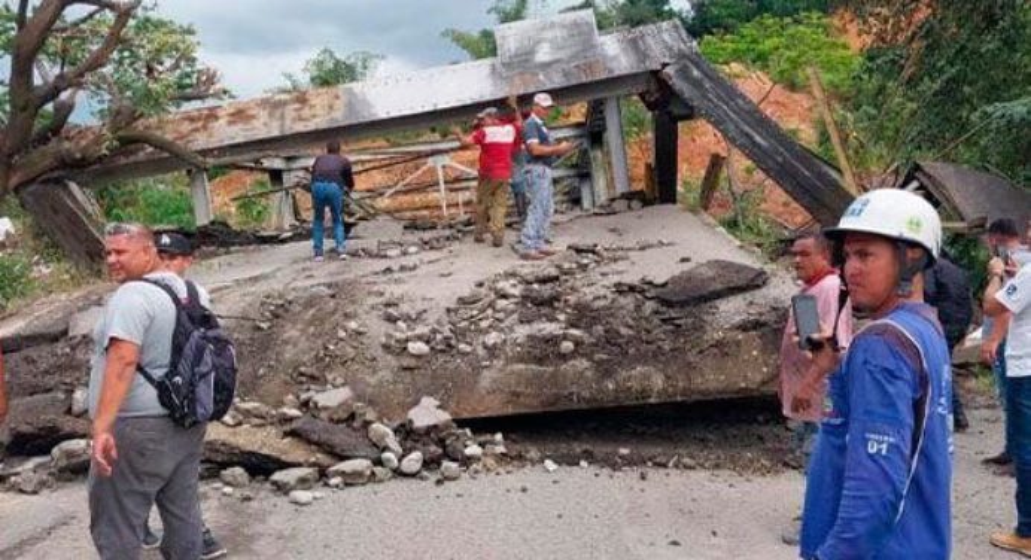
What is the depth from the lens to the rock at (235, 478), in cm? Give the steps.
Opposite edges: (219, 477), (251, 477)
True size across the view ≈ 20.5 cm
Size in the image = 251 - 219 = 32 px
Focal length ≈ 980 px
Distance from the camera = focal length · true size / size in the image = 980 · 20.5 / 32 = 627.8 cm
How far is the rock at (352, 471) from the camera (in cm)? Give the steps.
Opposite edges: (325, 473), (372, 470)
True size across the view ≈ 30.3 cm
Size in the image = √((372 - 325)² + (473 - 470)²) = 47 px
Distance from the camera = focal length · true size / size in the image = 980 · 30.3 / 47 = 631.8 cm
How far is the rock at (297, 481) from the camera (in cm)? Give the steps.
Opposite edges: (269, 482), (319, 474)
True size across the view ≈ 32.3 cm
Size in the image = √((319 - 269)² + (482 - 474)²) = 51 px
Distance from the camera = focal length · true size / size in the image = 980 · 32.3 / 51 = 620.7 cm
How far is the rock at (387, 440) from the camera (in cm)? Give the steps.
Opposite edges: (368, 425), (402, 453)
True size across the view ≈ 30.2 cm
Size in the image = √((402 - 368)² + (453 - 425)²) = 44 px
Distance from the camera = focal length · true size / size in the image = 980 · 30.2 / 44 = 672.6 cm
